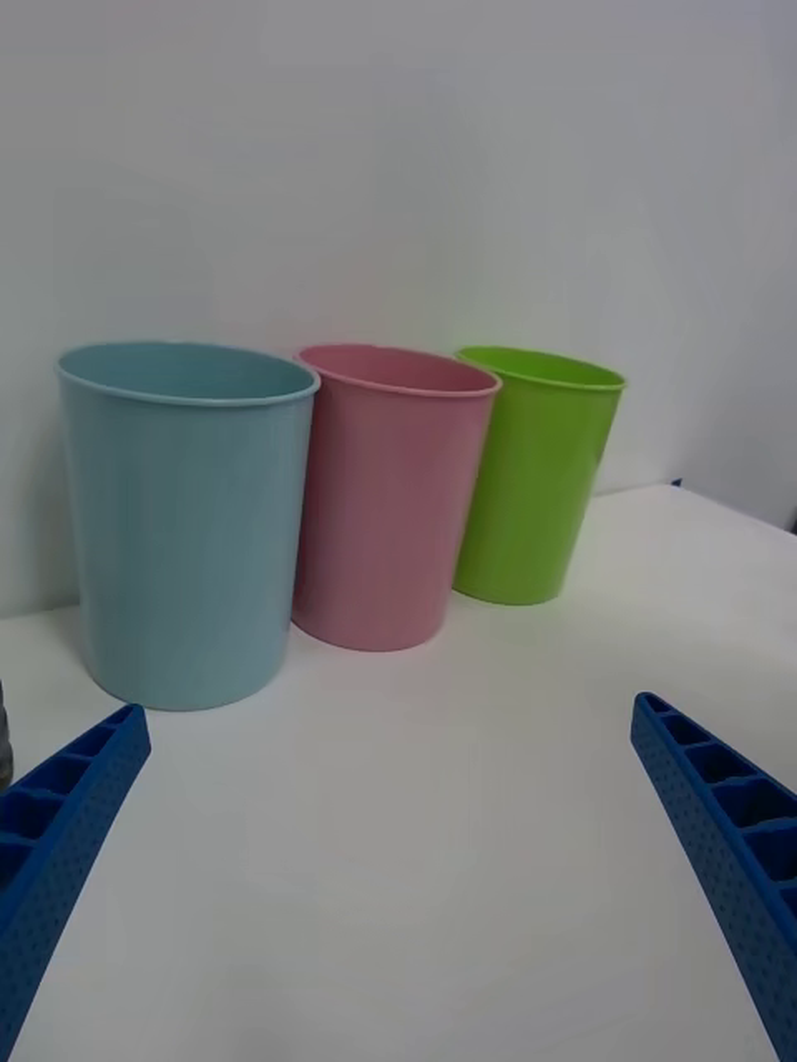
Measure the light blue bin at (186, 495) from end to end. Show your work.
Physical size: about 26.8 cm
Endpoints: (188, 344), (188, 707)
Size in pixels = 707 - 344 = 363 px
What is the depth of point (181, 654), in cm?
43.2
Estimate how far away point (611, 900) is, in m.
0.351
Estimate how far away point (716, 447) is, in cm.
109.8
